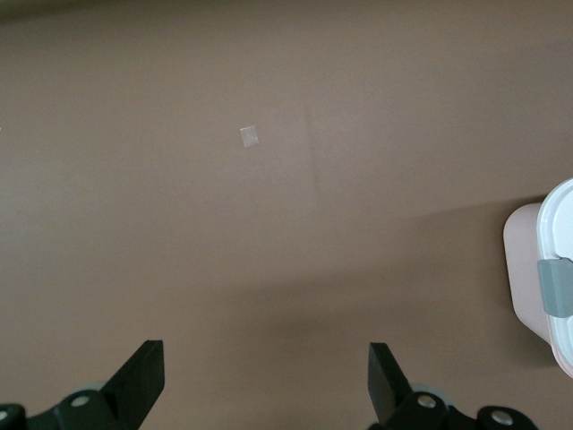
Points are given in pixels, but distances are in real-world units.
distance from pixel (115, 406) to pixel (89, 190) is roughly 55.4 cm
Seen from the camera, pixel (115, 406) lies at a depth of 11.3 cm.
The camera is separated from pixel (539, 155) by 53.1 cm.
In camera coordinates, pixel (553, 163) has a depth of 52.9 cm.
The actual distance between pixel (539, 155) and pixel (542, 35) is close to 17.9 cm.
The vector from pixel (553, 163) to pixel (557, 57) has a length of 15.8 cm.
